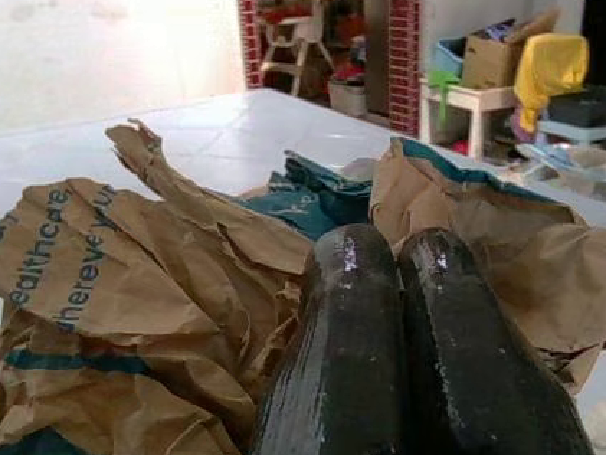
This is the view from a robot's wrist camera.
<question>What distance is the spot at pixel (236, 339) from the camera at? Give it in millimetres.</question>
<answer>109</answer>
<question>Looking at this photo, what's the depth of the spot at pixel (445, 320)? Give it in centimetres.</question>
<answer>6.8</answer>
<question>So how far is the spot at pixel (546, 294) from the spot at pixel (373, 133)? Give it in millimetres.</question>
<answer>663</answer>
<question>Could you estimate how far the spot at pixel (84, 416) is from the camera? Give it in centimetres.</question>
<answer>10.2</answer>
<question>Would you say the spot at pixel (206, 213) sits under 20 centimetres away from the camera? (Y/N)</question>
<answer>Y.</answer>
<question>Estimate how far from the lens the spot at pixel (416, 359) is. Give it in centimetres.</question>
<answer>6.7</answer>
